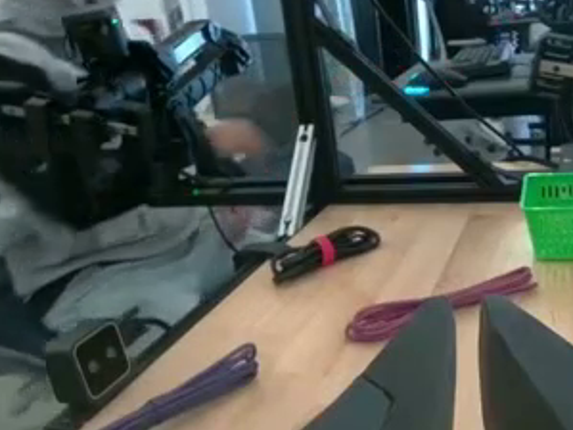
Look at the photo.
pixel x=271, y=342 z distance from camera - 51.3 centimetres
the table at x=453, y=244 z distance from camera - 63.1 centimetres
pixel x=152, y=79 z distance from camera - 86.0 centimetres
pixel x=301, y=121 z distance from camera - 79.6 centimetres
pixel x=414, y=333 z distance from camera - 8.7 centimetres
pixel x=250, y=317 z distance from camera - 56.1 centimetres
